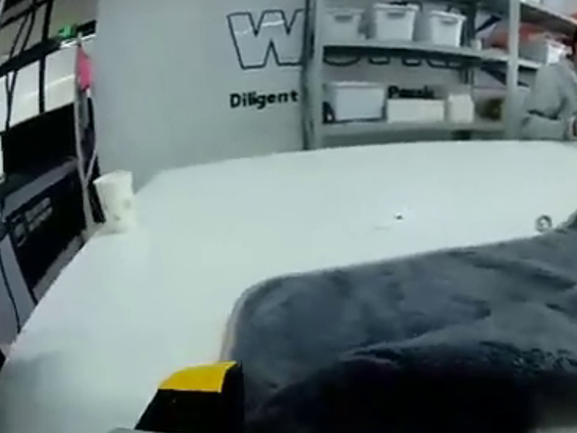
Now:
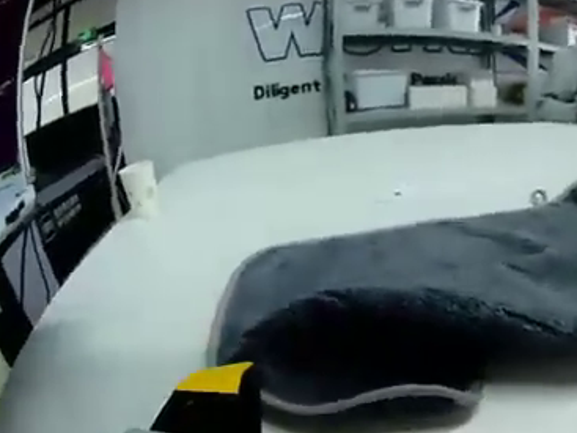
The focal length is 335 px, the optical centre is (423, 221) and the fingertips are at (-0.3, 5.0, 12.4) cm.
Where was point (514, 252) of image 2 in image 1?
[530, 284]
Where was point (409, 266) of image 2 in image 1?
[431, 304]
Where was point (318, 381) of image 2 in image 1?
out of view
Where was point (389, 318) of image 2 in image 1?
[447, 377]
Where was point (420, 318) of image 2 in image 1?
[482, 374]
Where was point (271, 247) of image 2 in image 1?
[272, 279]
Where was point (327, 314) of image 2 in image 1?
[378, 376]
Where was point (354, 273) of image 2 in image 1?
[375, 313]
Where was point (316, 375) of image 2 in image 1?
out of view
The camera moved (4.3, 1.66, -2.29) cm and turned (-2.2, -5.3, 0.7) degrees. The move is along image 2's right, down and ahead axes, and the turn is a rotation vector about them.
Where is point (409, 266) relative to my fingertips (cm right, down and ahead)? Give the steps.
Same point in image 1: (431, 304)
Lens distortion: small
With the camera's turn undone = (431, 304) rotated by (2.2, 5.3, -0.7) degrees = (463, 291)
Disparity in x = 463 - 409 = 54 px
Pixels from centre = 463 - 423 = 40 px
Depth = (focal length * move right - pixels from centre * move ahead) / disparity = (335 * 4.3 - 40 * (-2.29)) / 54 = (1440.5 - (-91.6)) / 54 = 1532.1 / 54 = 28.4 cm
Right of the camera = (x - centre x) * depth / focal length = (409 - 423) * 28.4 / 335 = -1.2 cm
Down from the camera = (y - centre y) * depth / focal length = (266 - 221) * 28.4 / 335 = 3.8 cm
Offset = (right, down, depth) - fingertips = (-1.2, 3.8, 28.4) - (-0.3, 5.0, 12.4) = (-0.9, -1.2, 16.0) cm
Between the fingers? no
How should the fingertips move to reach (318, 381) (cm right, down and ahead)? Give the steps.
Same point in image 1: out of view, so can't triangulate
Depth ~ 15.9 cm
Right of the camera ~ -5.6 cm
Down from the camera ~ 8.6 cm
Offset = (right, down, depth) - fingertips = (-5.6, 8.6, 15.9) - (-0.3, 5.0, 12.4) = (-5.3, 3.6, 3.5) cm
Between the fingers? no
